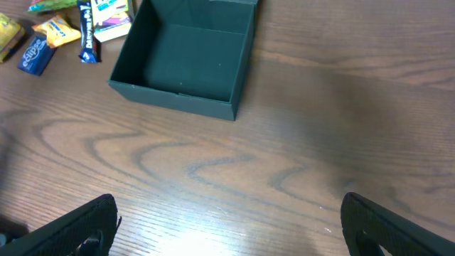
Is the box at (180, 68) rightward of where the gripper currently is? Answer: No.
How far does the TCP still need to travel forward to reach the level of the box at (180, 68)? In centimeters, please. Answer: ~37.1 cm.
